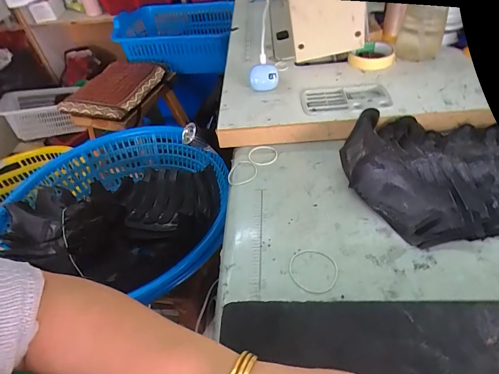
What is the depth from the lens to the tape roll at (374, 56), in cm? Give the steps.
Edge pixels: (347, 57), (395, 55)
Actual span parallel to the image plane: about 9.6 cm
Apparent span = sqrt((395 - 347)^2 + (57 - 55)^2) = 48 px
Focal length: about 330 px
Depth = focal length * actual span / apparent span = 330 * 9.6 / 48 = 66.0 cm
